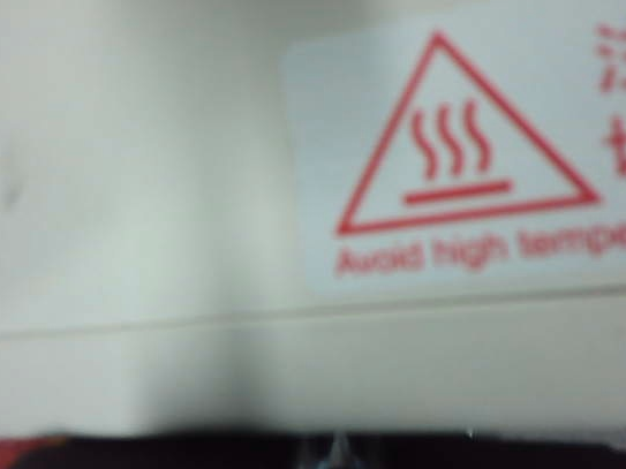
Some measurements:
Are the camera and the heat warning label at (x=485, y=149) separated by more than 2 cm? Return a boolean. True
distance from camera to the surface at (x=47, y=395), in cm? 6.3
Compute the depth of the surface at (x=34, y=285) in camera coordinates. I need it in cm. 6.2
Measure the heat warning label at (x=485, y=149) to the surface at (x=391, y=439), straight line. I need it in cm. 3.8
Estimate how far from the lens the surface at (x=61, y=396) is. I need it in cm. 6.3
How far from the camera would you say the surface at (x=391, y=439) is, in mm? 65
